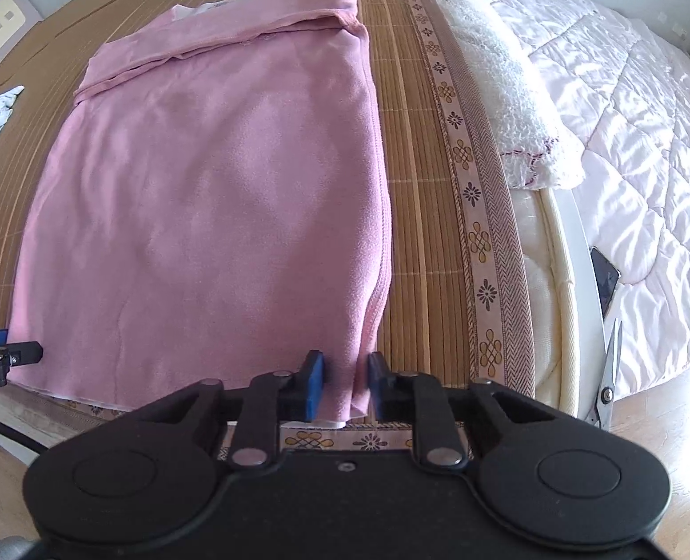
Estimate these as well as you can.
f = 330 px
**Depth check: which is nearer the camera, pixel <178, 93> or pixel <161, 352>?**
That's pixel <161, 352>.

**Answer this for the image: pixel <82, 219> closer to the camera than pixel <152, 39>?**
yep

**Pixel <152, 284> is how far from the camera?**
Estimated at 0.169 m.

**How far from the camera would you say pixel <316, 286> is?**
Approximately 0.150 m.

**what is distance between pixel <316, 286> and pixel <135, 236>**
Around 0.136 m.

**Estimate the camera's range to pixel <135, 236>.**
I'd estimate 0.187 m.

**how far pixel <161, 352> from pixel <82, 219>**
It's about 0.145 m.

